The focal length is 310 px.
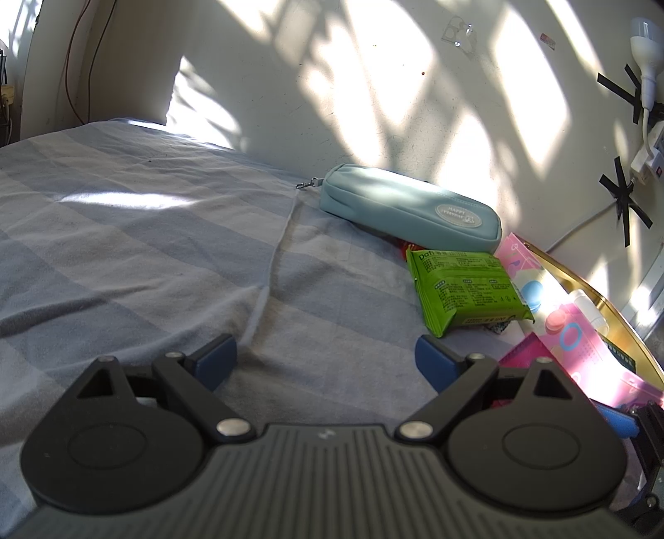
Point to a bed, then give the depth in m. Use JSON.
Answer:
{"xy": [145, 248], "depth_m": 0.189}

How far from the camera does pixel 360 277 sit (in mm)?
263

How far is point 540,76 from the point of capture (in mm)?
319

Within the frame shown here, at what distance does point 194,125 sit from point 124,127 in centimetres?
11.8

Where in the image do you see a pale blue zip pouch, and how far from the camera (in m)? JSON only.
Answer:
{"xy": [409, 207], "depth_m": 0.329}

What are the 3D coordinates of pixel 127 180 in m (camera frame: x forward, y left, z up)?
(0.250, 0.192, 0.085)

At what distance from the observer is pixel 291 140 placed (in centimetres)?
43.9

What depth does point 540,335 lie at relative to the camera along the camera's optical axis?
27.2cm

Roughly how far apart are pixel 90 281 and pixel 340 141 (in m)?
0.382

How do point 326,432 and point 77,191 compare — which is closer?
point 326,432

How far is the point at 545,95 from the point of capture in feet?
1.093

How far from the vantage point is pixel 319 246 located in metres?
0.280

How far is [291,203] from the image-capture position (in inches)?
13.28

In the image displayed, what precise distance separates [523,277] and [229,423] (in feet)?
1.290

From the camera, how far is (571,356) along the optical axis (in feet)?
0.704

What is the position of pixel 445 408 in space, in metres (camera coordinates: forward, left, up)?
(0.067, -0.030, -0.035)

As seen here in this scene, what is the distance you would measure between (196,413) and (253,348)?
0.095m

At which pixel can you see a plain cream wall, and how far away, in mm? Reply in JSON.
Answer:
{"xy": [373, 103], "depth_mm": 395}

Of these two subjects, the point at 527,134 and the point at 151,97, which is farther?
the point at 151,97

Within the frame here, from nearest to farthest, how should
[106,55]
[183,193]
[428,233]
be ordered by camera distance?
[183,193] → [428,233] → [106,55]
